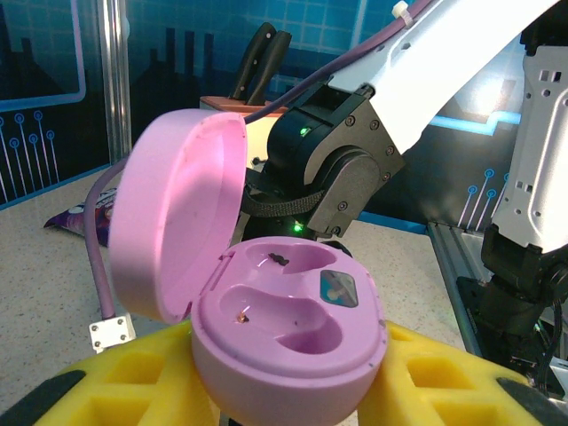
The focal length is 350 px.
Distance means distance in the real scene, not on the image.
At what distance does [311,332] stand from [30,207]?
65.9 centimetres

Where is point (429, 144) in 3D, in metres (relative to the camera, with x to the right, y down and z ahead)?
(0.283, -0.133, 0.670)

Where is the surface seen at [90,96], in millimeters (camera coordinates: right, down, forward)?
(-407, -244, 719)

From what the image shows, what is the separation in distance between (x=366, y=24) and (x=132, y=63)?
0.497 metres

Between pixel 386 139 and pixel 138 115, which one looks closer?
pixel 386 139

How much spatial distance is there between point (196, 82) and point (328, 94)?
584mm

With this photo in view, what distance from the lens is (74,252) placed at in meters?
0.473

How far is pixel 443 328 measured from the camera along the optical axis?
0.432 meters

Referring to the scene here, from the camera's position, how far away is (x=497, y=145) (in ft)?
2.108

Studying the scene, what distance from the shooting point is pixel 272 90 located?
702mm

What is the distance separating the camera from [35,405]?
0.054 metres

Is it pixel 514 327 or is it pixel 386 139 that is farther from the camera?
pixel 514 327

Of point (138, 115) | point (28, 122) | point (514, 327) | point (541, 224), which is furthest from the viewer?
point (138, 115)

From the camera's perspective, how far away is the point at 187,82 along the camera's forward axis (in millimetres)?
739

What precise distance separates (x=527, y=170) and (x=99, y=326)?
38.1 cm

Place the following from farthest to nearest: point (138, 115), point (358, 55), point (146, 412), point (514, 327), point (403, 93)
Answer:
1. point (138, 115)
2. point (514, 327)
3. point (358, 55)
4. point (403, 93)
5. point (146, 412)

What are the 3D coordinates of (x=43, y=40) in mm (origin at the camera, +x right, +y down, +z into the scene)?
(-419, -299, 594)

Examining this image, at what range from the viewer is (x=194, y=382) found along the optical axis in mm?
66

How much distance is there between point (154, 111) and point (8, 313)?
1.767 ft

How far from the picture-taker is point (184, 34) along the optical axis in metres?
0.699

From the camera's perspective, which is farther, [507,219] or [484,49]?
[507,219]

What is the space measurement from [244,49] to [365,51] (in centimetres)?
52.7

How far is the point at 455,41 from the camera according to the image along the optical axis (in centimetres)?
20.5
